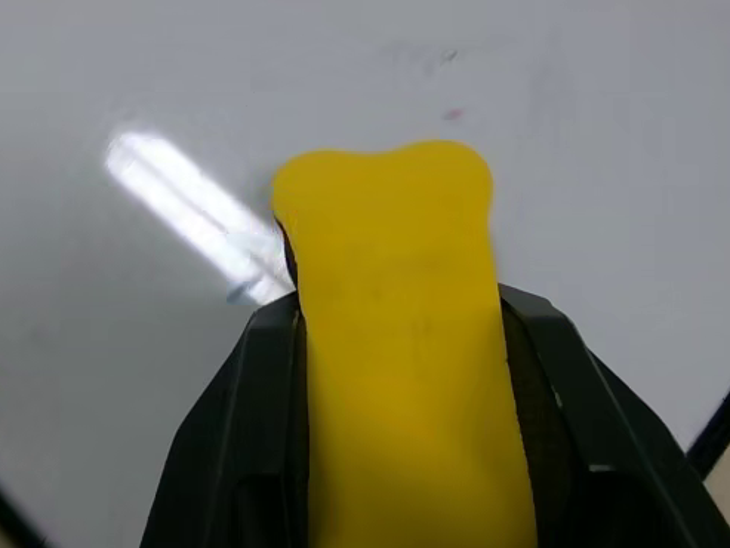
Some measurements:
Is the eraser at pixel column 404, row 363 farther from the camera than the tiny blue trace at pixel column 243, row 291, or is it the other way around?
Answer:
tiny blue trace
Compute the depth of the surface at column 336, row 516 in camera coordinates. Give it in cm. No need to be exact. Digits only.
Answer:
8
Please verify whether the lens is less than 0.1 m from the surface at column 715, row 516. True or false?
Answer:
True.
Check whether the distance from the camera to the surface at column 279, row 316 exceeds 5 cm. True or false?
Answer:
True.
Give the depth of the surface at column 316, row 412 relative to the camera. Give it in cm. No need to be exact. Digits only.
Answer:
8
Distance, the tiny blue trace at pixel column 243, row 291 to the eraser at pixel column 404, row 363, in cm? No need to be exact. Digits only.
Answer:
5
